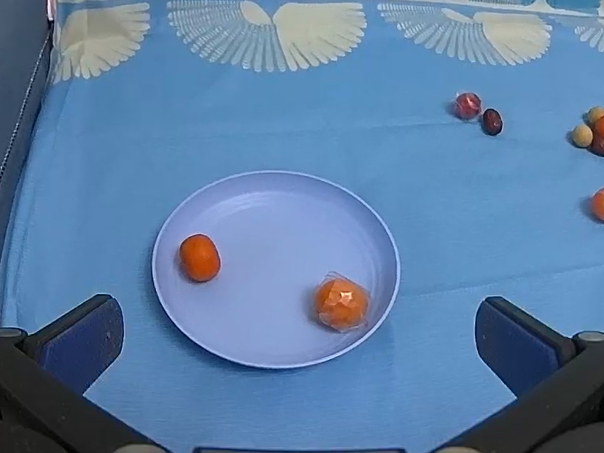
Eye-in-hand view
Question: Ranking the objects by how close they appear to the image's bottom edge, closest first, does the red fruit @ (466, 101) rank above the small orange @ (199, 253)?
Answer: no

Question: Calling sorted(objects, key=lambda o: o.y) on pixel coordinates with y pointing down, which is last, the red fruit @ (466, 101) or the small orange @ (199, 253)?
Answer: the small orange

Question: If the small orange @ (199, 253) had been mistakenly moved to exactly where the red fruit @ (466, 101) is, which way would it need to go back in the image, right or left?
Answer: left

Question: A point further along the ray from the small orange @ (199, 253) past the red fruit @ (466, 101) lies on which side of the red fruit @ (466, 101), right or left?
Answer: right

